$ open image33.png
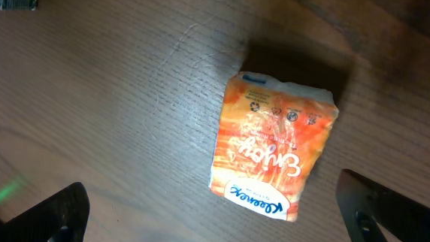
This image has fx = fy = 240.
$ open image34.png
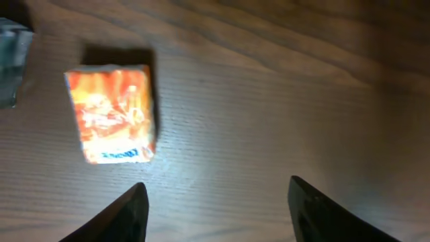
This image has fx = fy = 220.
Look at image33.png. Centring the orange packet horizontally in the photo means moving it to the left.
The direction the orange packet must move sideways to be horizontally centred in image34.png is right.
